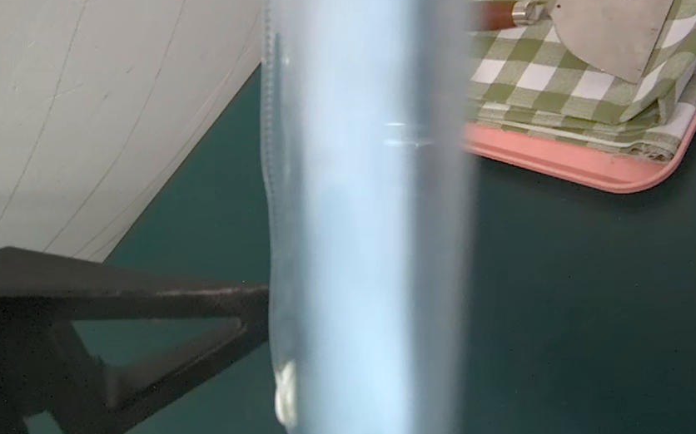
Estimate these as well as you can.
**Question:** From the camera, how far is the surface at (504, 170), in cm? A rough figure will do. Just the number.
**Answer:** 43

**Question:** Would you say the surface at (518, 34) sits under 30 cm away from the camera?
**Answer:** No.

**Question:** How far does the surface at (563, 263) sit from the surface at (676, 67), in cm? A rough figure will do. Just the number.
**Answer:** 15

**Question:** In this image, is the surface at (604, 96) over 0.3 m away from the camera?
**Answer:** Yes.

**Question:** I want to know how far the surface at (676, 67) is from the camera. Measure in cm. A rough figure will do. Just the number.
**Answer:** 38

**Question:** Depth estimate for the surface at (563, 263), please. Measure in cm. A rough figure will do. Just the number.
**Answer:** 36

